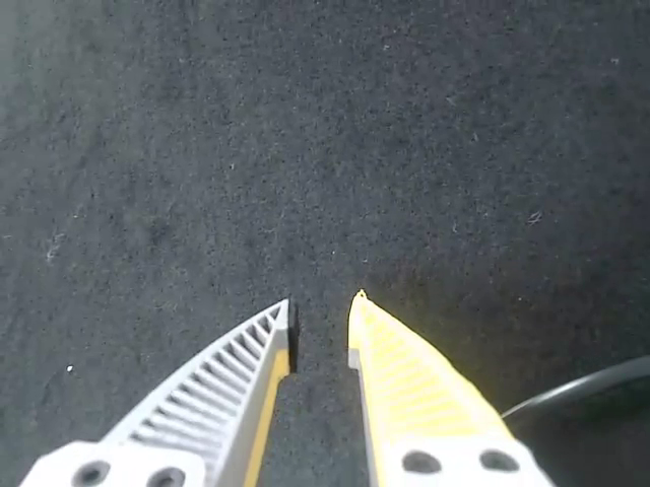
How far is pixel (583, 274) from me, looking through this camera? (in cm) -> 13.9 centimetres
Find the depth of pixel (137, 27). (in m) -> 0.224 metres
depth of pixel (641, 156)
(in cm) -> 14.1 centimetres
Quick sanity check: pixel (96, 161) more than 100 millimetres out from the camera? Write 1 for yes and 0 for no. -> 1
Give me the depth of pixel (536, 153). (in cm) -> 15.1 centimetres
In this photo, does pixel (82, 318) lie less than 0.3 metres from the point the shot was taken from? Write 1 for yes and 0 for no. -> 1
